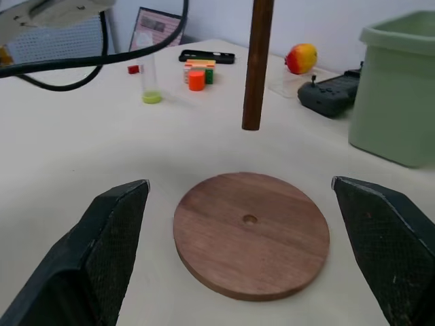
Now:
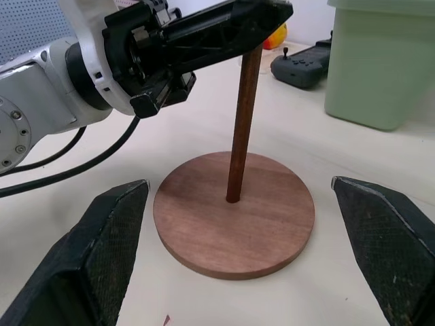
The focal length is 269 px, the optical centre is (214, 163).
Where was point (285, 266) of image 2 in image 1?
[295, 293]
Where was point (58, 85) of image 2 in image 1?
moved
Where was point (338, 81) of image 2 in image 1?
[364, 113]
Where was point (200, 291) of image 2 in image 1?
[210, 307]
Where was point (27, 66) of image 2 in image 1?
moved
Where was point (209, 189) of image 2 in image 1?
[228, 208]
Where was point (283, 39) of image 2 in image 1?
[312, 65]
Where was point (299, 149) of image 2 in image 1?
[319, 177]
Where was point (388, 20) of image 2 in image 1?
[419, 61]
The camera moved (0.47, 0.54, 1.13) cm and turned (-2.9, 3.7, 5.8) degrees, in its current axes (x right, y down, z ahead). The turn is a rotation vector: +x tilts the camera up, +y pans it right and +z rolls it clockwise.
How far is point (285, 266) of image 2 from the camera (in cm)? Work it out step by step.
In image 1: (295, 293)
Lens distortion: small
Corrected for the turn = (295, 293) rotated by (2.9, -3.7, -5.8) degrees = (286, 267)
Disparity in x = 286 - 285 = 1 px, too small to triangulate
Depth ≈ 20.8 cm
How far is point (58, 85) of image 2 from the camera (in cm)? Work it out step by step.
In image 1: it moved, so can't triangulate
Depth ≈ 17.3 cm
